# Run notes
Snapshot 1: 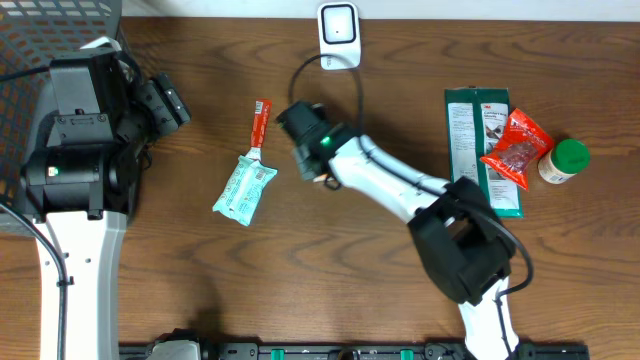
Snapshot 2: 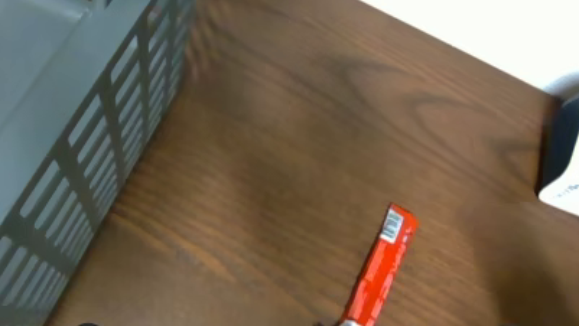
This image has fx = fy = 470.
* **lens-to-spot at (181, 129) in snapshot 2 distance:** 0.451 metres
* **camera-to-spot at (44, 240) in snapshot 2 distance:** 0.232 metres
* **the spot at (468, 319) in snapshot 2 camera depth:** 0.436 metres
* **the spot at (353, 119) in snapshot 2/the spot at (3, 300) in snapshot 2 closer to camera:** the spot at (3, 300) in snapshot 2
